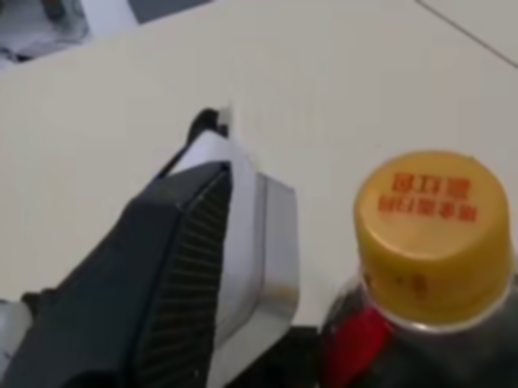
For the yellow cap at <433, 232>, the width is 2.6 cm.
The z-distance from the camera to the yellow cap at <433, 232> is 10.4 cm.
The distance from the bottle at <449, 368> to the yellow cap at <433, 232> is 3.4 cm.
